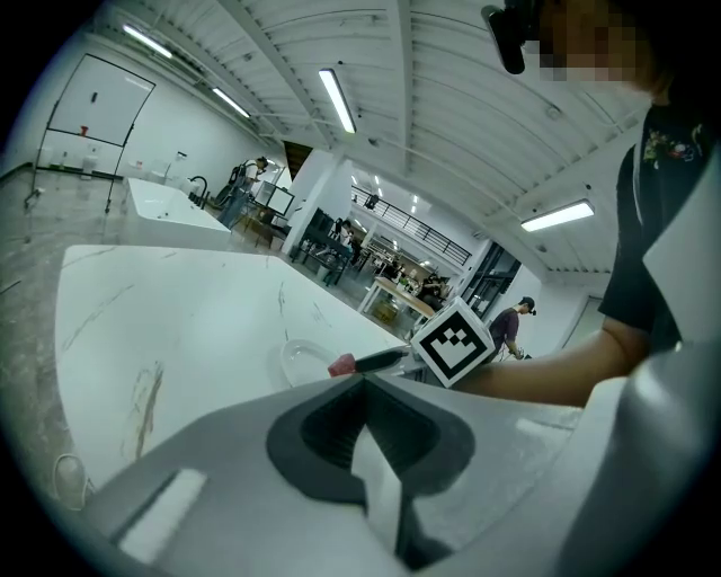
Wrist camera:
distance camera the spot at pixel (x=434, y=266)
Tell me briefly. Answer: I'd estimate 4.90m.
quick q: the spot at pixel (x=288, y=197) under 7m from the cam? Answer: Yes
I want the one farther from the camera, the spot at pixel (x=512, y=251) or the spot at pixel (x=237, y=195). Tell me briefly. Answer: The spot at pixel (x=512, y=251) is the farther one.
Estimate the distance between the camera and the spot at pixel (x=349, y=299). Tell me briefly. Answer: Roughly 3.38m from the viewpoint.
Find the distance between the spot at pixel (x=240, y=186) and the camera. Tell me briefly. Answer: Around 2.35m.
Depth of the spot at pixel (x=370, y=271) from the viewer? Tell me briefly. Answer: The spot at pixel (x=370, y=271) sits about 4.87m away.
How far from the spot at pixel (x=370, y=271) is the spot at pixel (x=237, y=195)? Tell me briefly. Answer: That's roughly 3.66m.
